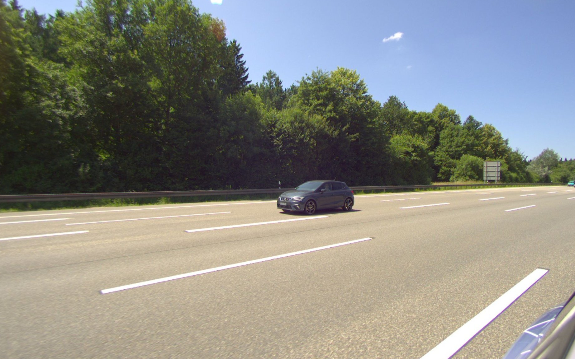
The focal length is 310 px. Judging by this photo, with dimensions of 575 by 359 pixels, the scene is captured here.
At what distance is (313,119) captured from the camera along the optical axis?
32501 millimetres

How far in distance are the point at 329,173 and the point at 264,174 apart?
9.41m

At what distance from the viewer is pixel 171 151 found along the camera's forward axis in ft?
80.2

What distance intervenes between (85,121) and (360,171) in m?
30.5

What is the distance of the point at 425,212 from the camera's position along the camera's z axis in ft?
46.1

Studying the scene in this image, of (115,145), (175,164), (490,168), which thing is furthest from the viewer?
(490,168)

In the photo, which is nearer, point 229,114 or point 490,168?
point 229,114

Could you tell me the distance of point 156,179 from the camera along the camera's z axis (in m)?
23.6

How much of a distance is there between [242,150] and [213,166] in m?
2.77

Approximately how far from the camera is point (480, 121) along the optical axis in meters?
77.1

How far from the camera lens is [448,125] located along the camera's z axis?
260 feet

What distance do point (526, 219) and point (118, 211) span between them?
16.8 metres

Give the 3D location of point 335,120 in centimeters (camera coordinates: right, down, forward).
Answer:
(545, -650, 3533)

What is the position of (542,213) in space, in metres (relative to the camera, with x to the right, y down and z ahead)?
(11.67, 1.50, 14.25)

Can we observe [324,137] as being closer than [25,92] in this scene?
No

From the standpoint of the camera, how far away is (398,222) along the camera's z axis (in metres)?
10.7

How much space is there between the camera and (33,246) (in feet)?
22.3

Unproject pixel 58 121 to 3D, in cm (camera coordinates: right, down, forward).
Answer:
(-1526, -374, 2047)

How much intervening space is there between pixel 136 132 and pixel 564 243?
25.5 metres

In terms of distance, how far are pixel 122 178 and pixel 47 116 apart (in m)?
5.90

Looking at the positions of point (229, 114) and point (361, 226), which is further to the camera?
point (229, 114)

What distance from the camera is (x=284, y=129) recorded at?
31666 millimetres

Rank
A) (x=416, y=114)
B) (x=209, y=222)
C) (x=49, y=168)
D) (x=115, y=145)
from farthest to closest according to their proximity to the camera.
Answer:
(x=416, y=114)
(x=115, y=145)
(x=49, y=168)
(x=209, y=222)
